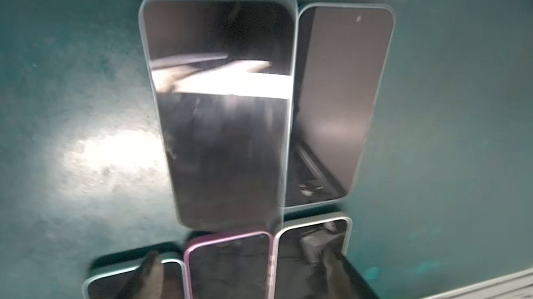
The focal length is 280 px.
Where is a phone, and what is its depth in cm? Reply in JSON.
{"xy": [227, 260], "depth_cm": 23.0}
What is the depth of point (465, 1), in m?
0.20
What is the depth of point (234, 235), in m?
0.22
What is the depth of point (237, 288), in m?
0.25
